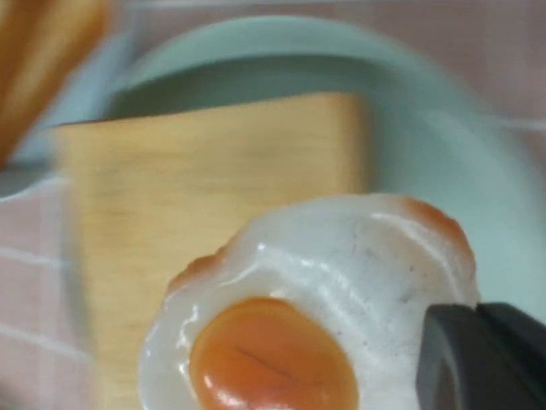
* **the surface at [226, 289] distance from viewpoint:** 5.2 inches
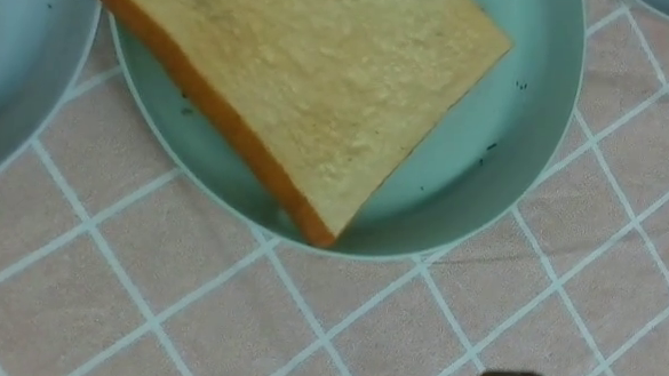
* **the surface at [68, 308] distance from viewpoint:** 13.6 inches
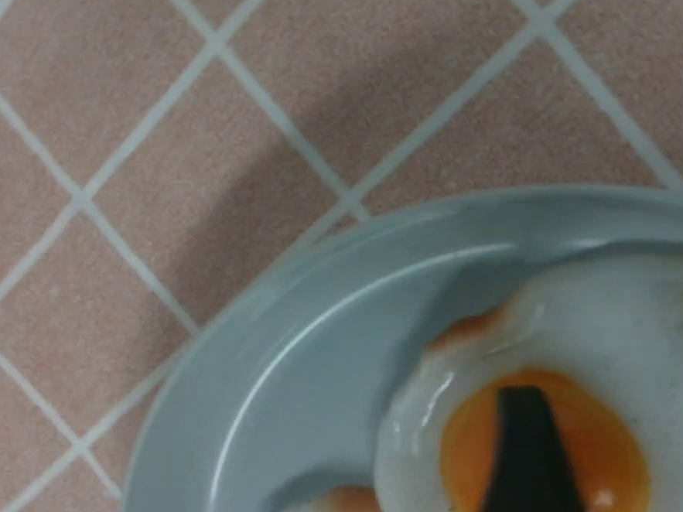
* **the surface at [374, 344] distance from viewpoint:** 5.1 inches
